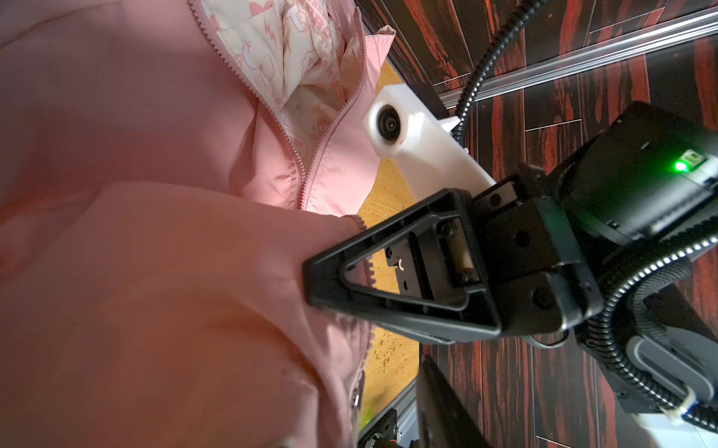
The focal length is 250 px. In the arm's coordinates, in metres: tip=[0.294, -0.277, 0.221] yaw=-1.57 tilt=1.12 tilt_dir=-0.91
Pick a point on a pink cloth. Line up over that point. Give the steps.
Pink cloth: at (103, 94)
Where the gripper would land: (362, 372)
Error right in the picture ≈ -0.041 m
Error up in the picture ≈ 0.142 m
Picture right, in the arm's axes = (cos(yaw), sin(yaw)) = (cos(-1.57), sin(-1.57)) = (0.001, -1.000)
Picture up, in the arm's axes = (-sin(yaw), cos(yaw)) = (1.000, 0.001)
Move = error right × picture right + error up × picture up = -0.041 × (0.001, -1.000) + 0.142 × (1.000, 0.001) = (0.142, 0.041) m
Target = tip + move = (0.294, -0.277) + (0.142, 0.041) = (0.436, -0.236) m
Distance to move = √(0.142² + 0.041²) = 0.148 m
Lined up before moving (within 0.02 m)? 0.148 ≥ 0.02, so no
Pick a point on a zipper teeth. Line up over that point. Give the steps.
Zipper teeth: at (362, 62)
Where the gripper would land: (362, 372)
Error right in the picture ≈ 0.142 m
Error up in the picture ≈ 0.254 m
Picture right, in the arm's axes = (cos(yaw), sin(yaw)) = (cos(-1.57), sin(-1.57)) = (0.001, -1.000)
Picture up, in the arm's axes = (-sin(yaw), cos(yaw)) = (1.000, 0.001)
Move = error right × picture right + error up × picture up = 0.142 × (0.001, -1.000) + 0.254 × (1.000, 0.001) = (0.254, -0.142) m
Target = tip + move = (0.294, -0.277) + (0.254, -0.142) = (0.548, -0.419) m
Distance to move = √(0.254² + (-0.142)²) = 0.291 m
Lined up before moving (within 0.02 m)? 0.291 ≥ 0.02, so no
